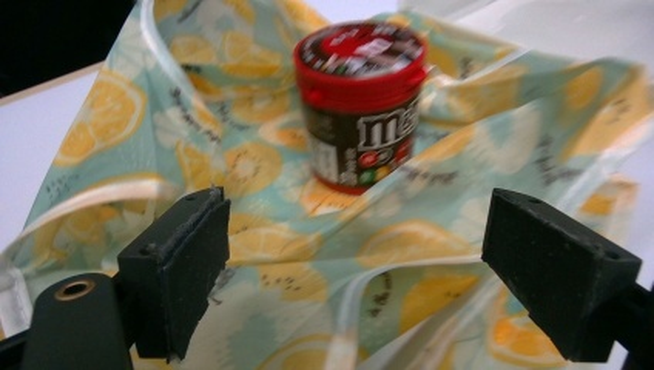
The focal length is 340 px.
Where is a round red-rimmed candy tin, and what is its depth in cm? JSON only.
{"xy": [360, 59], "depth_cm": 15.0}
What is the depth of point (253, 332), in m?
0.103
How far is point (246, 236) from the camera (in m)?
0.149
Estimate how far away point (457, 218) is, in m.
0.149
